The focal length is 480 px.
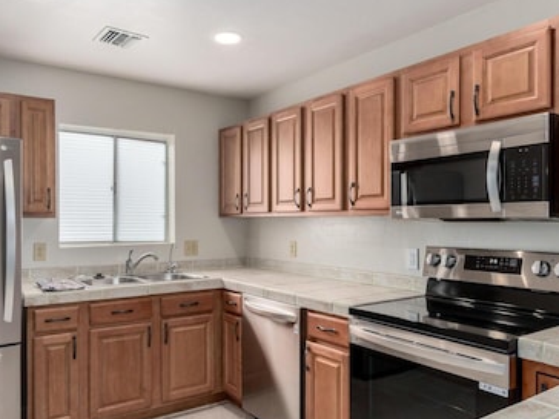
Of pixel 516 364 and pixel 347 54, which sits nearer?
pixel 516 364

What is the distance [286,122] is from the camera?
3.34 m

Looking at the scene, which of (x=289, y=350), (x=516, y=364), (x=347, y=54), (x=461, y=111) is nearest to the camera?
(x=516, y=364)

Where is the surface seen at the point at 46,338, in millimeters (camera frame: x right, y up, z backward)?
(-1340, -742, -2684)

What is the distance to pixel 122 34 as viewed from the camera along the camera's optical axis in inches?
112

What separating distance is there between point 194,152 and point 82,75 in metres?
1.05

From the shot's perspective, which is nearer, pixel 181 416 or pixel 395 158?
pixel 395 158

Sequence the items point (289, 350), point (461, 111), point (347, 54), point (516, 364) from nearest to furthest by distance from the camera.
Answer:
point (516, 364) < point (461, 111) < point (289, 350) < point (347, 54)

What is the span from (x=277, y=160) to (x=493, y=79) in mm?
1631

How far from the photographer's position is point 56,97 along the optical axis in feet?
11.2

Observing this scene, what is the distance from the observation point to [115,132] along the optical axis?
12.2 ft

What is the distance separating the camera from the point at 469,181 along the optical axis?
2.19 m

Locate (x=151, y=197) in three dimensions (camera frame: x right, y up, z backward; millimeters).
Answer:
(-1065, 100, -3923)

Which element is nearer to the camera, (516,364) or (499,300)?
(516,364)

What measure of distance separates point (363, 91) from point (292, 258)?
60.7 inches

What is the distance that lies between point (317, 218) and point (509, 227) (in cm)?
146

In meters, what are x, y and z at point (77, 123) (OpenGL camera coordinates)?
(-1.50, 0.63, -3.49)

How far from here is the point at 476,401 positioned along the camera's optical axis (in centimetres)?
179

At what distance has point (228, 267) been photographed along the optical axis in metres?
4.19

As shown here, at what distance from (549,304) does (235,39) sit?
7.26 ft

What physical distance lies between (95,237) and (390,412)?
2513 millimetres

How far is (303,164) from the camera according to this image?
321cm

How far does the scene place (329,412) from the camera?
248 cm
